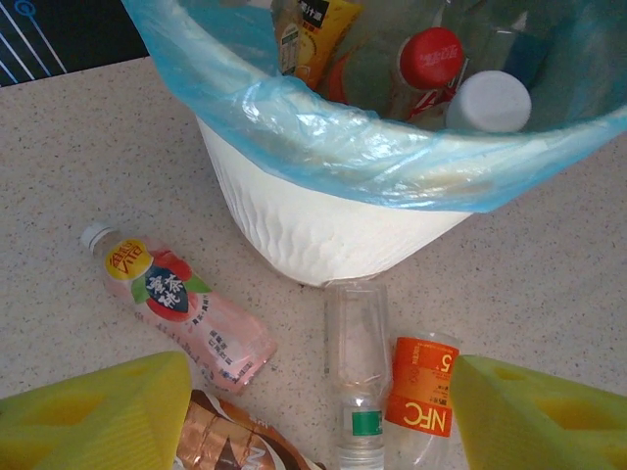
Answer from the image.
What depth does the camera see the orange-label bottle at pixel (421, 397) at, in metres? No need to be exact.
0.33 m
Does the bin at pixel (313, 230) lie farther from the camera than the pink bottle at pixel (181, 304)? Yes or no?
No
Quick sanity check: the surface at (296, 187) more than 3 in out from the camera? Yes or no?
Yes
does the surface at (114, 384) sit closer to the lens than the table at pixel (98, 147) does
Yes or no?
Yes
